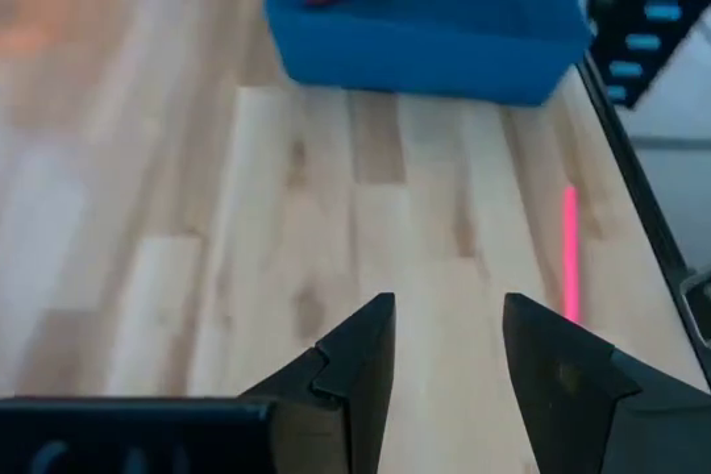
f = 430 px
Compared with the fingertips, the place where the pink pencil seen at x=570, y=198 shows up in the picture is higher.
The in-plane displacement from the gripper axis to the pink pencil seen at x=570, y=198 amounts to 4.3 inches to the right and 1.1 inches down.
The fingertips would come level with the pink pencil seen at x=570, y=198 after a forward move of 9.0 inches.
